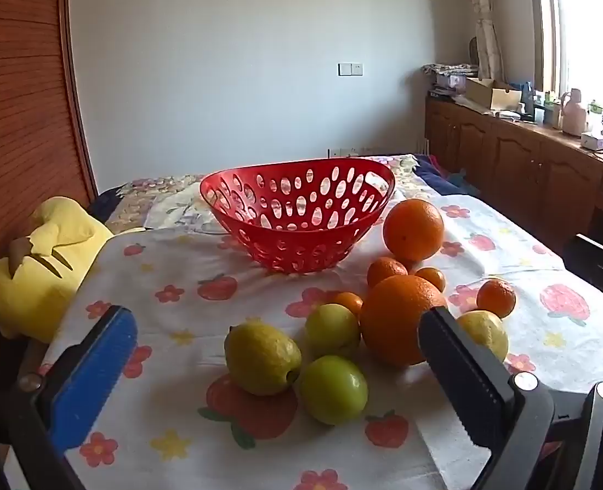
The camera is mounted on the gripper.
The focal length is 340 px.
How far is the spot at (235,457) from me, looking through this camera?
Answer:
Roughly 21.3 centimeters from the viewpoint.
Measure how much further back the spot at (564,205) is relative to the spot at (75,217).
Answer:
Around 53.1 centimeters, I think.
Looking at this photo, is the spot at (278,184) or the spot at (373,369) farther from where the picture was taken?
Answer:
The more distant is the spot at (278,184).
